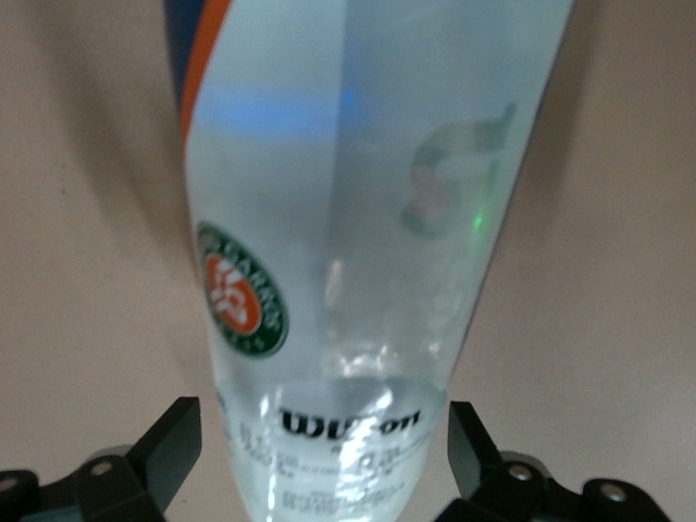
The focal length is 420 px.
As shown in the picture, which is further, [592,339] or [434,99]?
[592,339]

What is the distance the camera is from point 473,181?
71 mm

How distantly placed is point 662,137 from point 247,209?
141 millimetres

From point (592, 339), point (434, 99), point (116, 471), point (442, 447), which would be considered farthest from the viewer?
point (442, 447)

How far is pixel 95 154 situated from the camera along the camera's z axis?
0.13 metres

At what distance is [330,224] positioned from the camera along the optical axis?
0.07m

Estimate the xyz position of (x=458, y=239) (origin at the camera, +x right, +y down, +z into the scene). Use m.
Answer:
(0.019, -0.005, 0.076)

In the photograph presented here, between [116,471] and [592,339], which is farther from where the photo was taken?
[592,339]

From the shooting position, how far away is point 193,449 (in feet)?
0.47

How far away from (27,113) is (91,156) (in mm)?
19

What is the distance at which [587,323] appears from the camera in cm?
18.5

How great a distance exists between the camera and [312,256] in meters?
0.07

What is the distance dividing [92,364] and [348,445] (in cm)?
14.0

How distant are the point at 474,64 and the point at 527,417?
0.688ft

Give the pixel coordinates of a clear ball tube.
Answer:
(359, 218)

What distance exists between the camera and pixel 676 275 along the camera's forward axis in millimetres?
171

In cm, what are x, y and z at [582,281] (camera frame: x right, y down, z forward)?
(9.4, 0.6, 17.1)

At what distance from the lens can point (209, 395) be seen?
198 mm
